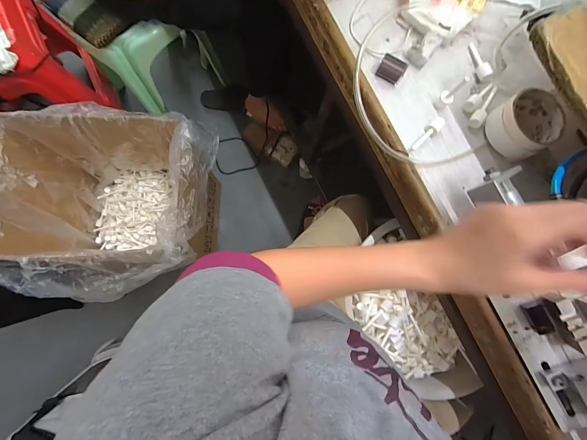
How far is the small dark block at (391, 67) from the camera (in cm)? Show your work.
Endpoints: (380, 63), (403, 75)
Real size ≈ 4.0 cm
Size in the image = √((403 − 380)² + (75 − 63)²) = 26 px
Focal length ≈ 280 px
Depth = focal length × real size / size in the image = 280 × 4.0 / 26 = 43.1 cm
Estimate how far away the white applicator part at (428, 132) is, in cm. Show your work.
Endpoints: (408, 150), (444, 119)
Real size ≈ 7.1 cm
Size in the image = √((444 − 408)² + (150 − 119)²) = 48 px
Depth = focal length × real size / size in the image = 280 × 7.1 / 48 = 41.4 cm
